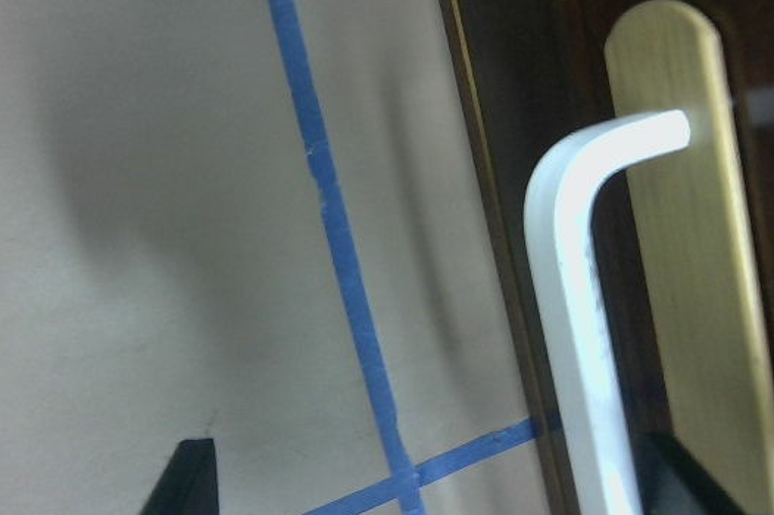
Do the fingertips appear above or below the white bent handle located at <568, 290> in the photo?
Below.

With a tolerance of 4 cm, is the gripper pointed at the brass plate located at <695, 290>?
No.

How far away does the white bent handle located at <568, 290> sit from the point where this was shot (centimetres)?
Approximately 14.6 cm.

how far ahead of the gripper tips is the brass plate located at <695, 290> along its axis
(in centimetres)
Approximately 0.7 cm.

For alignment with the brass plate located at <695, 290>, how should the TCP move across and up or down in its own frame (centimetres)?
6.6 cm to the right; 3.7 cm up.

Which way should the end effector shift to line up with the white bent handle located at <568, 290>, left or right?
Right.

